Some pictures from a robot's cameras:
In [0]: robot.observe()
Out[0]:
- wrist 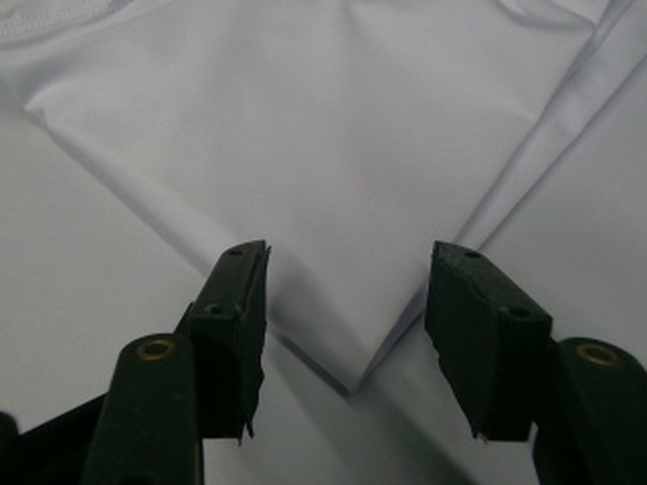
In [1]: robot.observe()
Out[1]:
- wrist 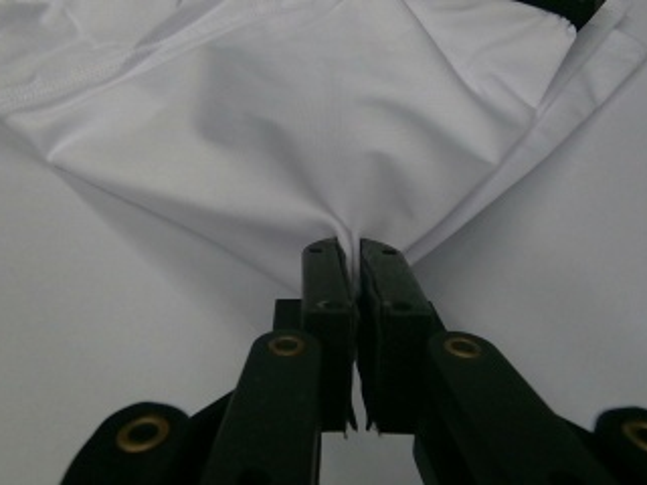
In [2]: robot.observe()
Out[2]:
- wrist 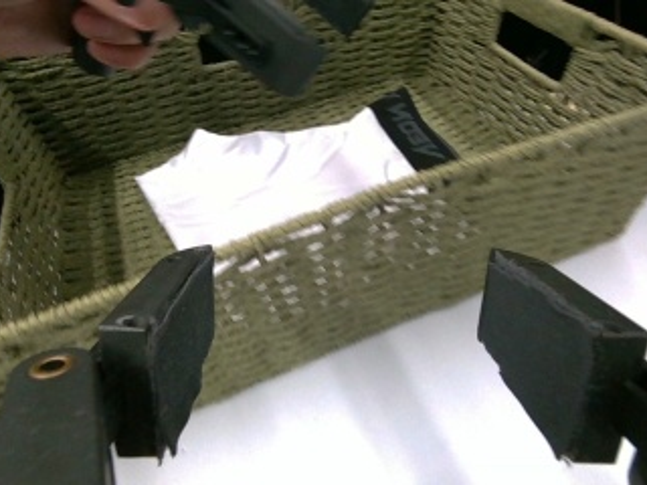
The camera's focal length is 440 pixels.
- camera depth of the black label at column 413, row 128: 39.2 cm
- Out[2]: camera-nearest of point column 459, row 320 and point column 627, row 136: point column 627, row 136
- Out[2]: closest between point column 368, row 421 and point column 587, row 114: point column 368, row 421
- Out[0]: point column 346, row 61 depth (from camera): 14.4 cm
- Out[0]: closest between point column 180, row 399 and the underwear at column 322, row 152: point column 180, row 399
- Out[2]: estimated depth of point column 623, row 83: 27.2 cm
